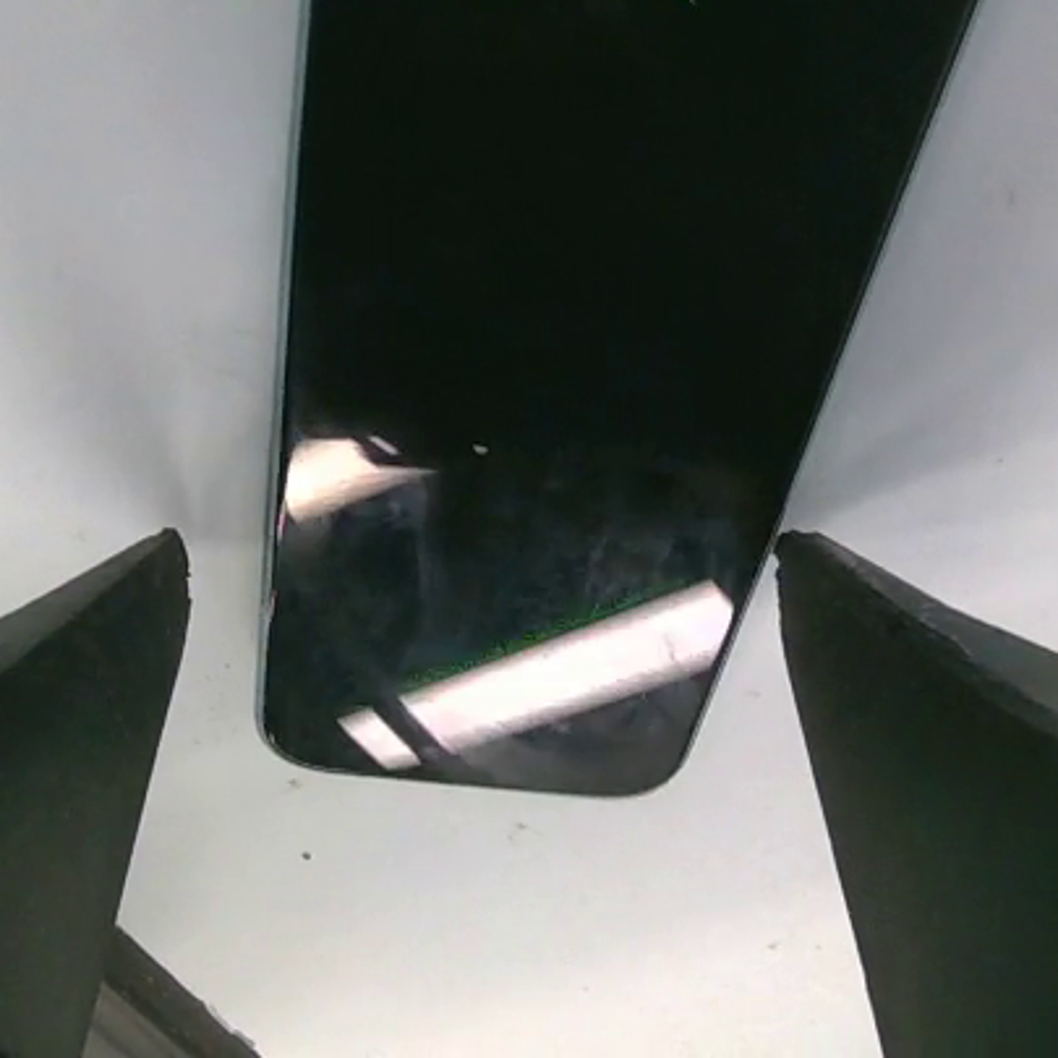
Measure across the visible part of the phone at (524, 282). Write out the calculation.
Actual span ≈ 7.1 cm
Edge pixels: (293, 262), (852, 311)
Span in pixels = √((852 - 293)² + (311 - 262)²) = 561 px
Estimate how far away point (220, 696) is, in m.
0.175
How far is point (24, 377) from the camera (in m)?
0.141
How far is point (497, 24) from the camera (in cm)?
11.2
